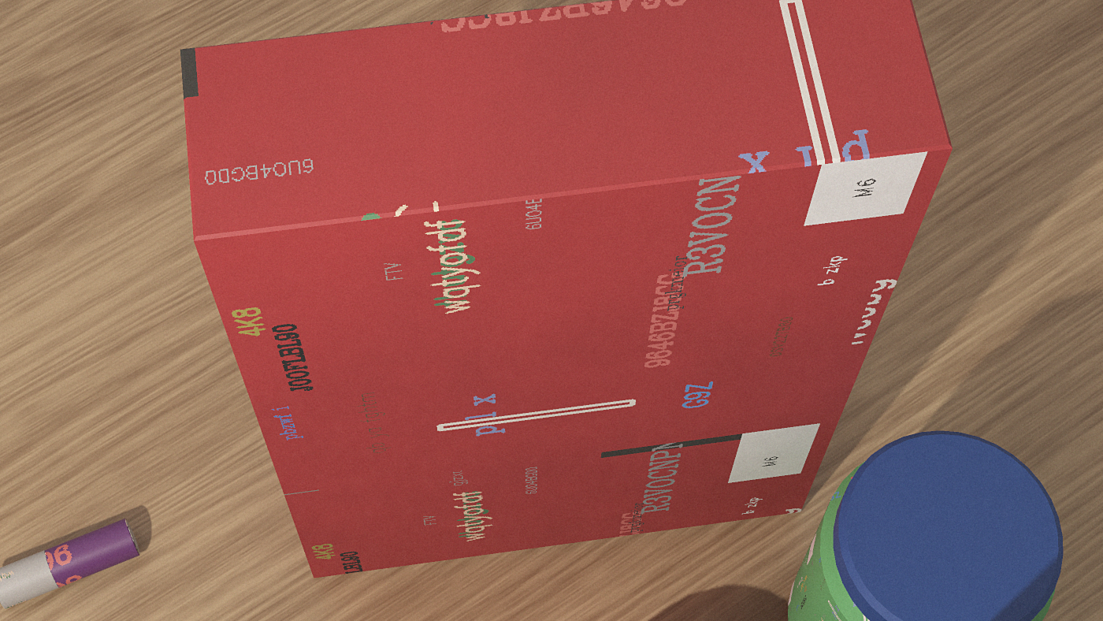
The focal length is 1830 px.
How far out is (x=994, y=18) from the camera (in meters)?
0.762

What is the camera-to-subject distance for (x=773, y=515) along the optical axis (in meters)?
0.668

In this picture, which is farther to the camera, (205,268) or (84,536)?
(84,536)

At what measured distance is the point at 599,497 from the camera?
24.45 inches

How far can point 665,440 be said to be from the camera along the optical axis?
0.580 m

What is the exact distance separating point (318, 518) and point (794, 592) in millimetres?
166

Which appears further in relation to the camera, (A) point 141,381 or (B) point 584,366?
(A) point 141,381

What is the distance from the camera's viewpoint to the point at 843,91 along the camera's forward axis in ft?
1.431

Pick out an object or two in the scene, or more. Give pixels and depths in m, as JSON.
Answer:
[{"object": "box", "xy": [557, 260], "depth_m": 0.454}]

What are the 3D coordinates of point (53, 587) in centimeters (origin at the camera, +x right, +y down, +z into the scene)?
(-17.5, 9.8, 64.5)

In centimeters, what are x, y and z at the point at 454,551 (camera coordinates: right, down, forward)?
(-3.4, 8.6, 65.1)

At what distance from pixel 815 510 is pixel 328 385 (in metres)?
0.236

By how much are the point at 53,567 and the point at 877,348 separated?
0.313 m

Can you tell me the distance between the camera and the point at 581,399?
0.539 meters

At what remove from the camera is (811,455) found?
0.613 m

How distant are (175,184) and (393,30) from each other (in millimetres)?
303

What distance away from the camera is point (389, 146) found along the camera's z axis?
0.428 m

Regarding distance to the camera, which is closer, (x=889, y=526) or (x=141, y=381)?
(x=889, y=526)
